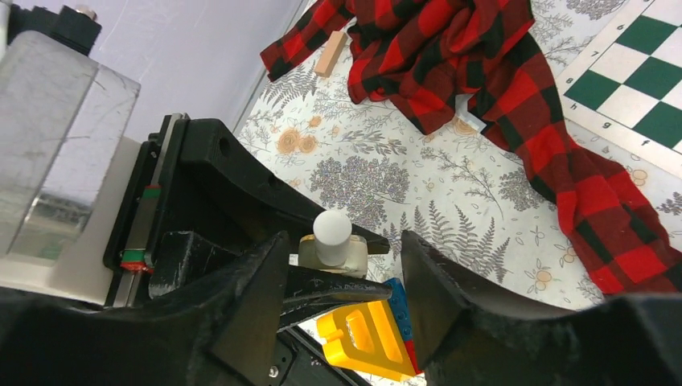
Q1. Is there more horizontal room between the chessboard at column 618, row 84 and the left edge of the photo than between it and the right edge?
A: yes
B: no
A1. A

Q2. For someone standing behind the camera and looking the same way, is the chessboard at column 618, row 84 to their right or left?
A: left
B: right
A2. B

